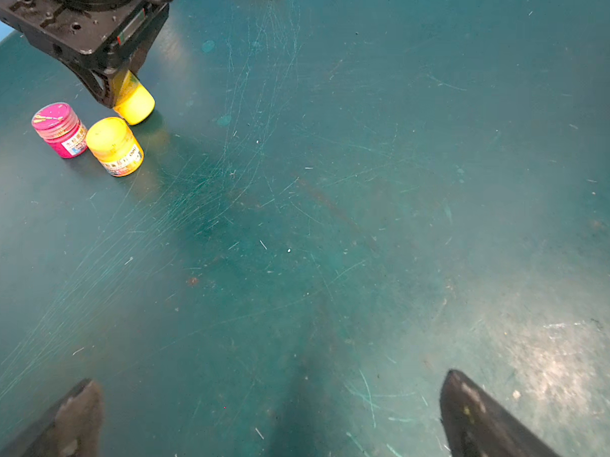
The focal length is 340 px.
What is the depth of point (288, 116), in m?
0.28
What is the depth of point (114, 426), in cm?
17.8
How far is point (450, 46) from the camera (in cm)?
30.1
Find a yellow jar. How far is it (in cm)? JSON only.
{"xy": [111, 142], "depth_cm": 25.1}
